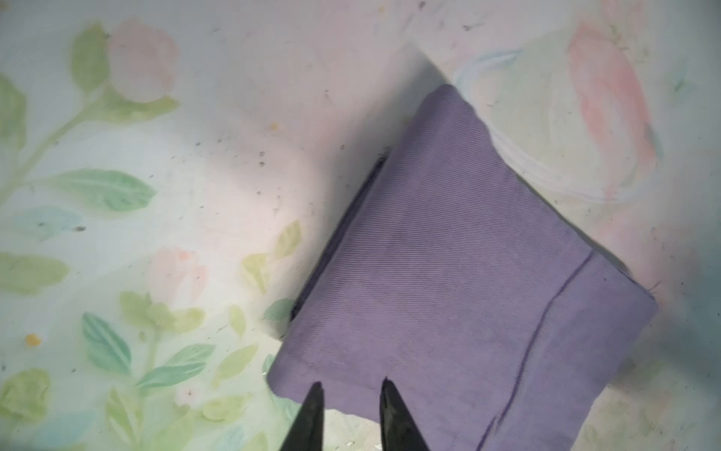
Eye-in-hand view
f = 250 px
[request] Point (x=583, y=430) closer than point (x=375, y=320)? Write 1 for yes and 0 for no.
[reply] 0
[request] Work out how far the mat at (x=335, y=195) is from the camera's viewpoint. Round it. Write numbers in words.
[reply] Twenty centimetres.
[request] how far away is point (x=437, y=271) from the camera in this shot
Round it. Write numbers in words.
[reply] Nineteen centimetres.
[request] Relative to point (x=189, y=338), how far back does point (x=601, y=55) sit? Round it. Write numbers in words.
[reply] Five centimetres.
[request] What's the depth to the trousers at (x=468, y=273)? Round it. Write numbers in words.
[reply] Twenty centimetres.
[request] If you stretched a string from point (x=437, y=271) straight to the trousers at (x=468, y=273), how long would it be? Round it. Write numbers in words.
[reply] Three centimetres.
[request] Estimate the distance between the camera and point (x=417, y=58). Round it. Write numbers in words.
[reply] Twenty centimetres.
